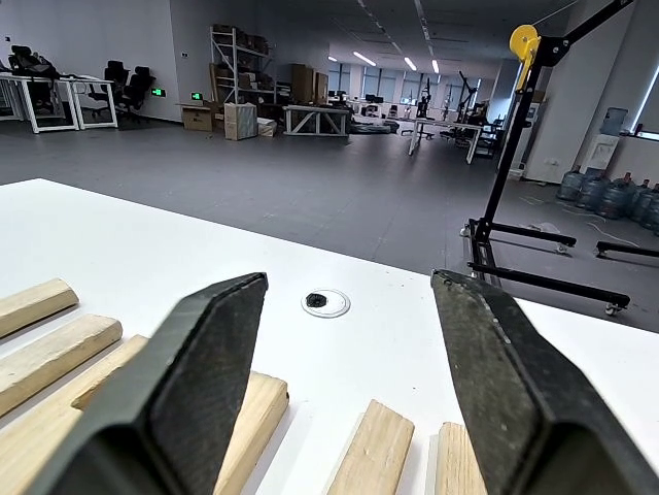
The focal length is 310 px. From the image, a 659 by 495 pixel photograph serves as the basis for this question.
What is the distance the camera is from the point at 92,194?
64.7cm

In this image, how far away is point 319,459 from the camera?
222 millimetres

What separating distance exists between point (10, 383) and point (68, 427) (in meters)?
0.074

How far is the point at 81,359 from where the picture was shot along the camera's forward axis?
0.888 ft

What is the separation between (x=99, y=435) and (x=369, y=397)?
250 millimetres

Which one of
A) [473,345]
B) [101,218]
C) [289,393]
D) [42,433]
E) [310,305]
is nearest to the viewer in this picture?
[473,345]

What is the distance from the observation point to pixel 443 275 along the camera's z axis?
0.298 ft

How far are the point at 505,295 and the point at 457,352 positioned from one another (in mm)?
19

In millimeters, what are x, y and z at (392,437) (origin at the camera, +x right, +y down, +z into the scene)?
(40, 123, 220)

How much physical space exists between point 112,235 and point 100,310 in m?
0.206

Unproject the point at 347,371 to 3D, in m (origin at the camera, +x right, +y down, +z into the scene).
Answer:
(0.010, 0.102, 0.294)

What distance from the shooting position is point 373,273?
0.455 metres

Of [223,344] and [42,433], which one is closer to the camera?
[223,344]

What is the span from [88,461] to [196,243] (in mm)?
487

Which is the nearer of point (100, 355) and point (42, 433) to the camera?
point (42, 433)

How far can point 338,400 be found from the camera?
26.5 centimetres

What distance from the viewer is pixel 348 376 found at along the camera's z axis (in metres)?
0.289

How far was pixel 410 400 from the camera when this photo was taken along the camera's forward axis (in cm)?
27.2

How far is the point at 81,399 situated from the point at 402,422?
0.226 metres

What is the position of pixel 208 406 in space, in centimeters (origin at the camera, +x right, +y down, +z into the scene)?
(-2.7, 3.1, 6.6)

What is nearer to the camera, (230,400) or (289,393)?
(230,400)

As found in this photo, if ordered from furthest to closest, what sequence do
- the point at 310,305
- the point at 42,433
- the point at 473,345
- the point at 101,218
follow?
the point at 101,218
the point at 310,305
the point at 42,433
the point at 473,345

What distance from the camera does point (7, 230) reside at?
0.479 metres
